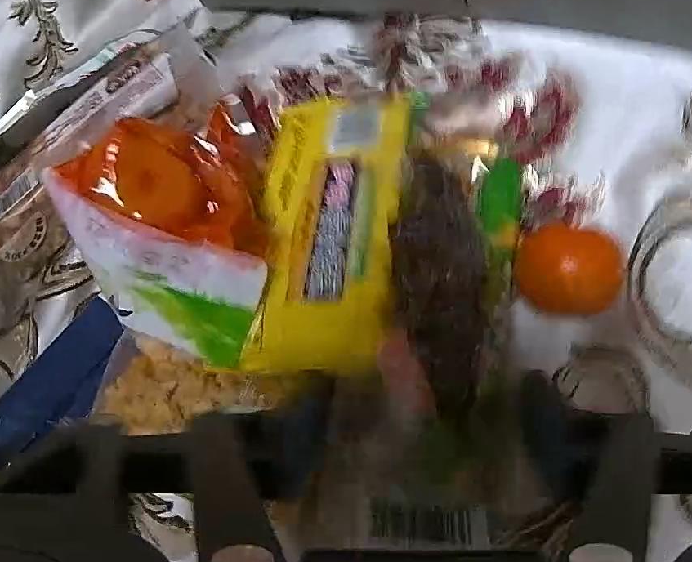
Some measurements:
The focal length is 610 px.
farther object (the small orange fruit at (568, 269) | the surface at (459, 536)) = small orange fruit at (568, 269)
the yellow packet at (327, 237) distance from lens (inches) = 7.1
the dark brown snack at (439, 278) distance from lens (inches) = 6.5
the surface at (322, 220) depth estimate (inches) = 7.3
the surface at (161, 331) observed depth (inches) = 6.9
